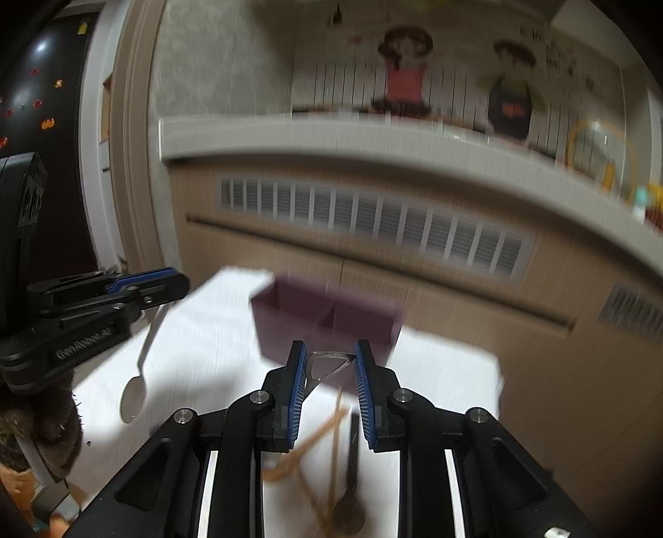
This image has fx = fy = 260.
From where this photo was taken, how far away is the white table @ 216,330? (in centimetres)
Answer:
39.3
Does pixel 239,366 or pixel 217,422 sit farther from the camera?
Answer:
pixel 239,366
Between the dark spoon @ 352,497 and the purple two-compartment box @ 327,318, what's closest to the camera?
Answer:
dark spoon
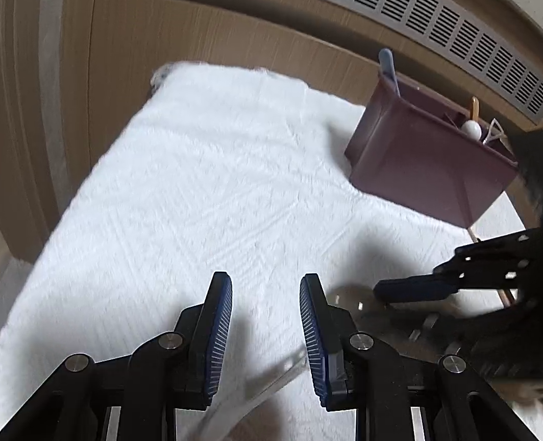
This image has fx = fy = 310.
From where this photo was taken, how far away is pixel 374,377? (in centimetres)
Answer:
6.6
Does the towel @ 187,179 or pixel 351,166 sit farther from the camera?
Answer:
pixel 351,166
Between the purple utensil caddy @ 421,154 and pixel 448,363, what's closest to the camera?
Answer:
pixel 448,363
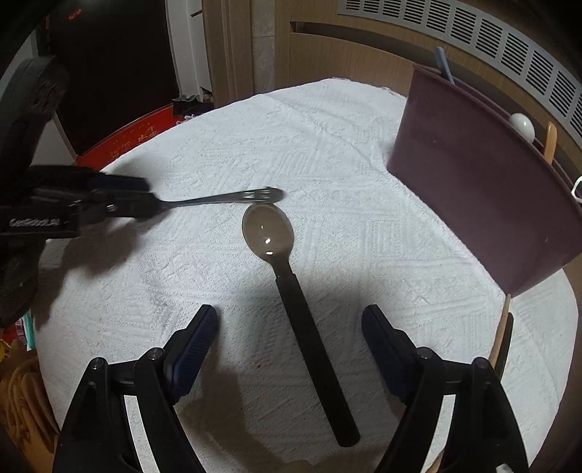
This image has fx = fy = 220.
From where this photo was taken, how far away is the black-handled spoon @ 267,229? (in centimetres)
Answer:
14.0
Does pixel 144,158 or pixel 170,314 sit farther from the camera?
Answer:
pixel 144,158
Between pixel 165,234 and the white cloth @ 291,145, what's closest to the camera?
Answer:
pixel 165,234
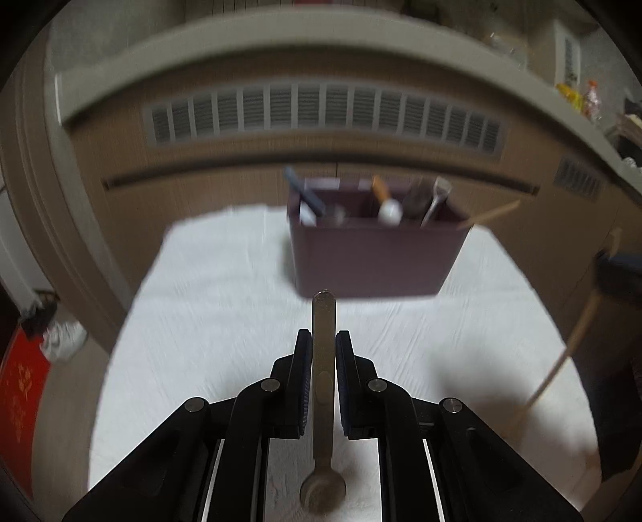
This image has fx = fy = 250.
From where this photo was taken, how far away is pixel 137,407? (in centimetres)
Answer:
16.3
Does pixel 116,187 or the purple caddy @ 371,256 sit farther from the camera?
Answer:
pixel 116,187
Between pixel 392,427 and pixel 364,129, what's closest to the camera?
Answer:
pixel 392,427
